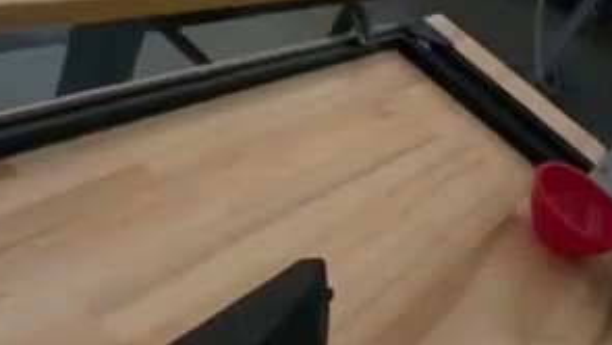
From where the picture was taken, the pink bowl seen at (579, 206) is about 673 millimetres away.
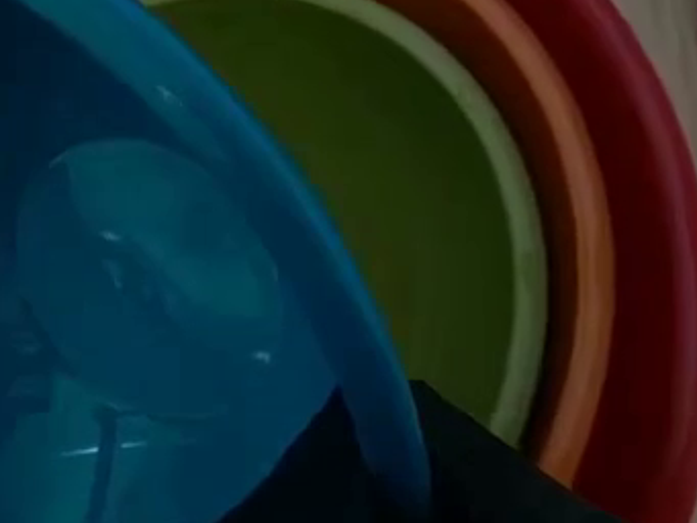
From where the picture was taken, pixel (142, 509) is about 145 millimetres away.
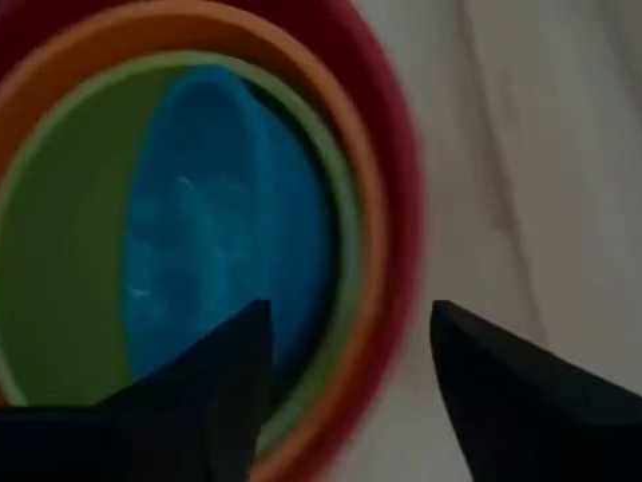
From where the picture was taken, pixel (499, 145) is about 242 millimetres away.
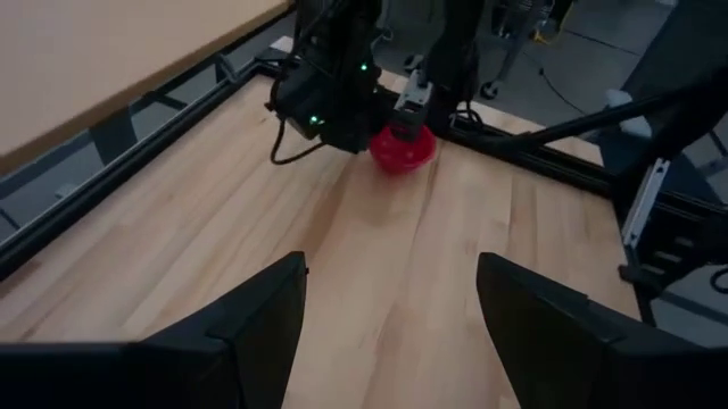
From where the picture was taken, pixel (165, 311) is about 388 millimetres away.
